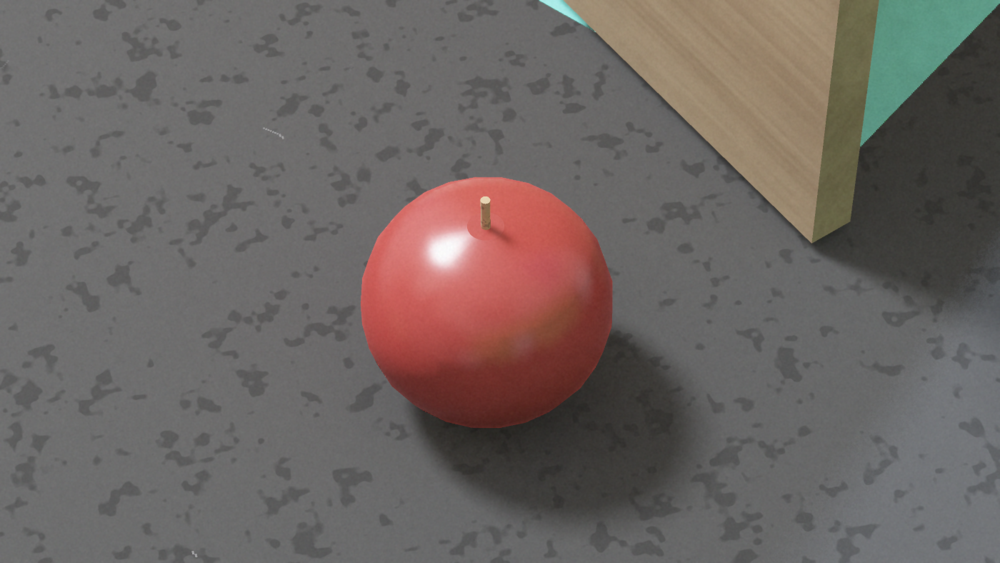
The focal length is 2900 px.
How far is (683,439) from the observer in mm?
775

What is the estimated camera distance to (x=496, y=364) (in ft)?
2.417

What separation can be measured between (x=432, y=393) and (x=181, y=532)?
7.6cm

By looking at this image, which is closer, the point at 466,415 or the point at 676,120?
the point at 466,415

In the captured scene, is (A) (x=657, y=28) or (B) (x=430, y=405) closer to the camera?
(B) (x=430, y=405)

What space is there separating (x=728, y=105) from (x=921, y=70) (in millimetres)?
76

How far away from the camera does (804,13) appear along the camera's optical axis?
2.491 feet

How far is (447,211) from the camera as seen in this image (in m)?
0.748

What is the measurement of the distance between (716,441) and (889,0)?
177 millimetres

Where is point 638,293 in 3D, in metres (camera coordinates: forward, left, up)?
(0.808, -0.039, -0.003)

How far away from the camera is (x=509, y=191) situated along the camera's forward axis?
75.4cm

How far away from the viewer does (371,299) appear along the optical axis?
0.752 metres

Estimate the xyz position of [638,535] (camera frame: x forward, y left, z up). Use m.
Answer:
(0.756, -0.036, -0.066)

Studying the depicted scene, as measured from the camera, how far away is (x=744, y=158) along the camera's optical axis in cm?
82.5

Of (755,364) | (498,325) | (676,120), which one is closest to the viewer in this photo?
(498,325)

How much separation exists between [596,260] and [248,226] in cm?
12.0

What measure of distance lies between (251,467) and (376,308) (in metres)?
0.059

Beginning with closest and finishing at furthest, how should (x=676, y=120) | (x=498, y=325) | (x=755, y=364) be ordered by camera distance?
(x=498, y=325), (x=755, y=364), (x=676, y=120)

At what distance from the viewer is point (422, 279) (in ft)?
2.423

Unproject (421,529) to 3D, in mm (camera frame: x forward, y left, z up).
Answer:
(757, 20, -65)

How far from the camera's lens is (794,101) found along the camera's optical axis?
0.785 meters

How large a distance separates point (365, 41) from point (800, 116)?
0.495 feet
